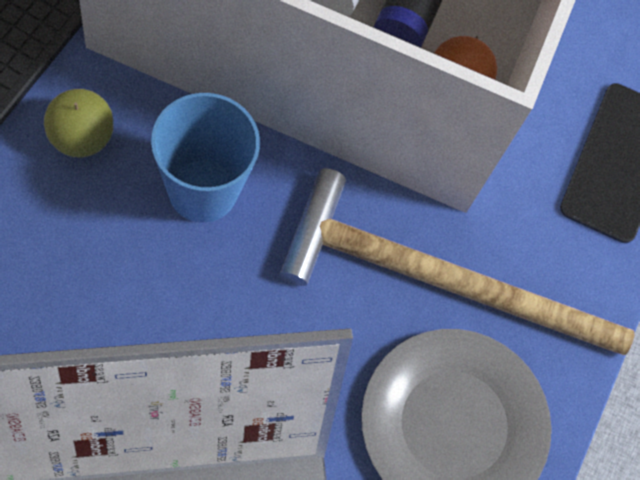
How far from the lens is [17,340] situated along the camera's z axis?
3.355 feet

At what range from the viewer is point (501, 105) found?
92.5cm

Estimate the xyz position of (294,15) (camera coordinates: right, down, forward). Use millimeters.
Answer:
(-20, -179, 930)

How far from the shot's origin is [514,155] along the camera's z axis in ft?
3.753

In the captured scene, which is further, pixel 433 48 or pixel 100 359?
pixel 433 48

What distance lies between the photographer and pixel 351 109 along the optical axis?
1028mm

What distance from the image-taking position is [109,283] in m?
1.050

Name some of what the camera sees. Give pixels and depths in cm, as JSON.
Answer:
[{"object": "phone", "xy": [609, 169], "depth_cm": 114.2}, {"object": "cup", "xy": [204, 154], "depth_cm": 108.9}]

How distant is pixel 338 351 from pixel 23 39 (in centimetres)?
48.0

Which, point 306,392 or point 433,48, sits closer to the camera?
point 306,392

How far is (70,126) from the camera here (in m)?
1.040

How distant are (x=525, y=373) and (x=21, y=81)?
539 mm

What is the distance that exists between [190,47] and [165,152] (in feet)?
0.320

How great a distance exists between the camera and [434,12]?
3.474 feet

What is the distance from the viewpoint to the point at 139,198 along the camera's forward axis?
108.2 centimetres

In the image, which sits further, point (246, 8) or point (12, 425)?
point (246, 8)

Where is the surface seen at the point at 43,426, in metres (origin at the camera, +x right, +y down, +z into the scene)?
(-0.208, 0.140, 0.879)

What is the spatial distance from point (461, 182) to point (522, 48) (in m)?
0.196
